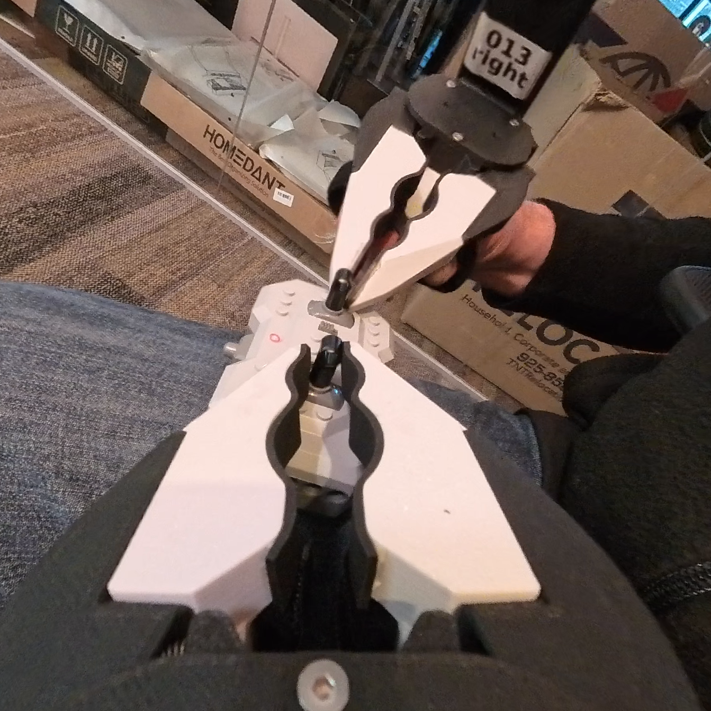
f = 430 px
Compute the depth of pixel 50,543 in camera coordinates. roughly 5.0 in
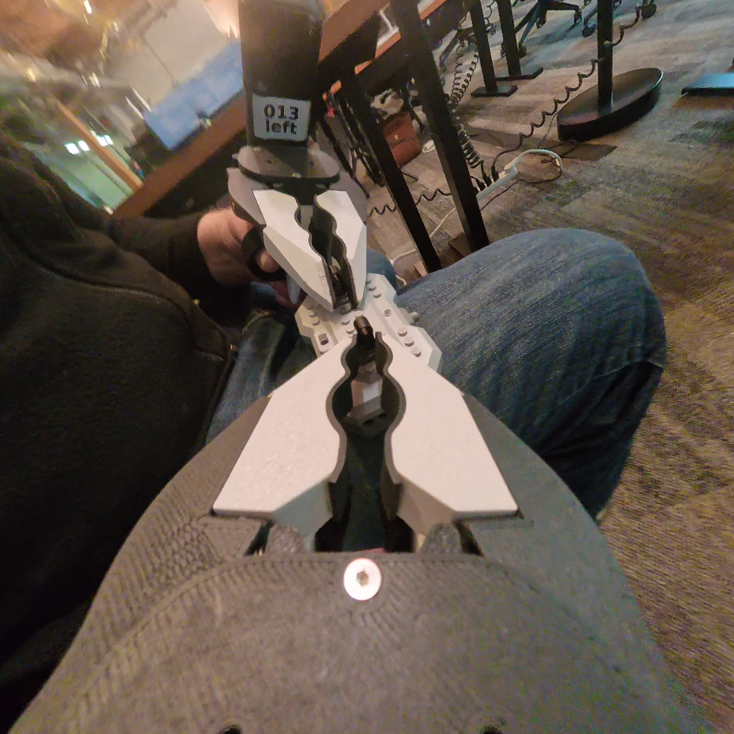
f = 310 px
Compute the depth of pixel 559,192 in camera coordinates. roughly 50.2 in
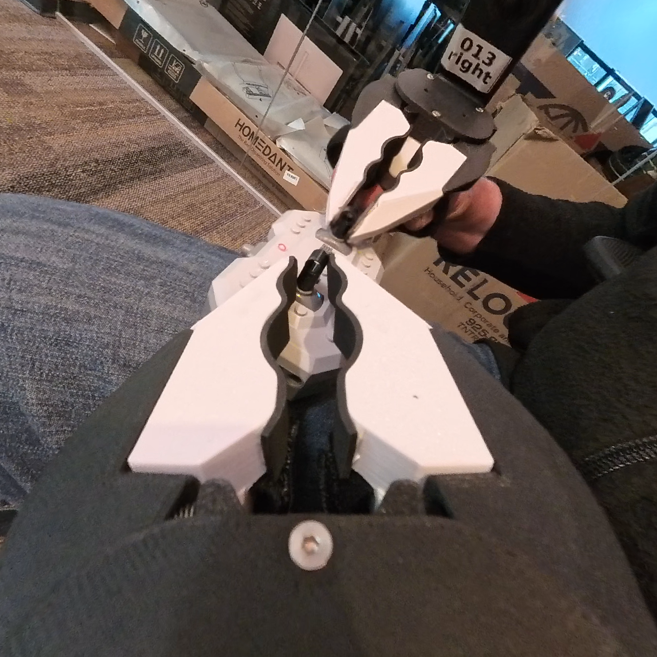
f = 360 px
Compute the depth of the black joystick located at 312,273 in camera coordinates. roughly 5.4 in
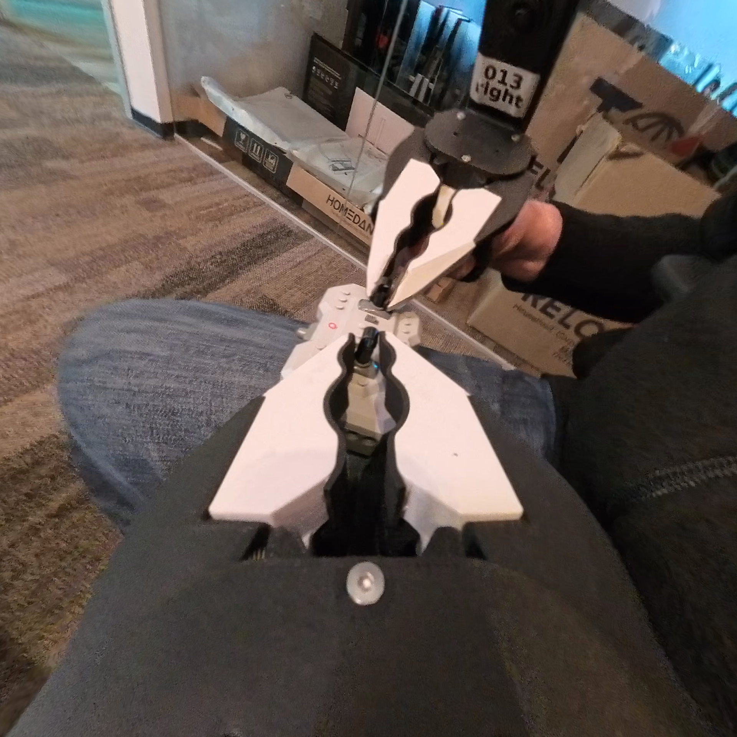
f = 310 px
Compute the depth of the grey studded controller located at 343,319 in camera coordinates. roughly 6.6 in
